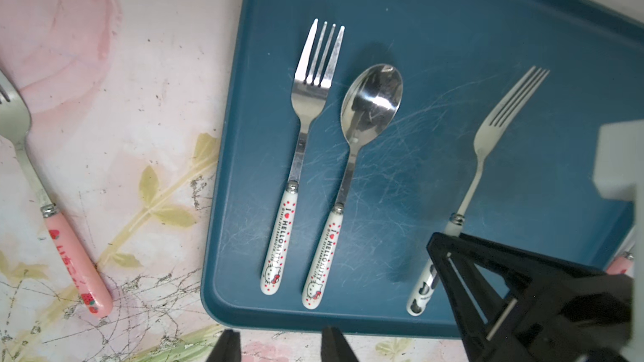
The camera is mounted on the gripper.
Q1. Please say whether the blue tray seen at (x=450, y=26) appears left or right of the pink-handled fork seen at (x=19, y=131) in the photo.
A1. Right.

Q2. Looking at this image, is the blue tray seen at (x=450, y=26) placed to the right or the left of the white-handled fork seen at (x=297, y=165)?
A2. Right.

Q3. If the blue tray seen at (x=450, y=26) were slid to the white-handled fork seen at (x=297, y=165), which way would it move in the image, down or up?
A3. Down.

Q4. Suppose the gripper extends 30 cm forward. Do the fingertips end up short of the point level with the blue tray seen at (x=450, y=26)?
A4. No.

